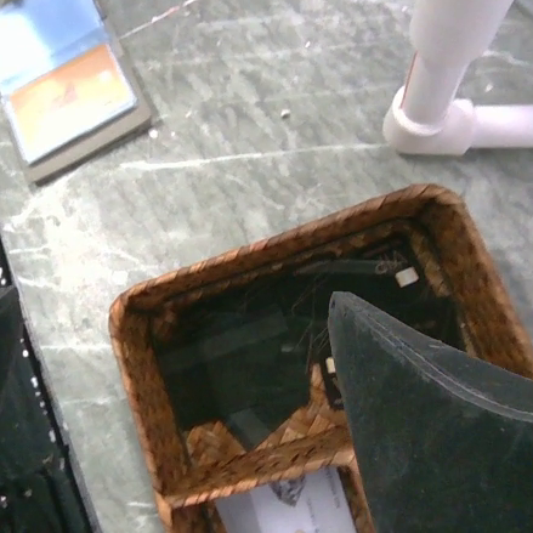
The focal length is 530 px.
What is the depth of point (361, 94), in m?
0.356
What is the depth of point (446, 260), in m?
0.309
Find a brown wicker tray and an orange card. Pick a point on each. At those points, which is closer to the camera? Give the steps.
Brown wicker tray: at (455, 253), depth ≈ 28.4 cm
Orange card: at (77, 98), depth ≈ 38.7 cm
Comparison: 28.4 < 38.7
Closer: brown wicker tray
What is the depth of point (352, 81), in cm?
35.9
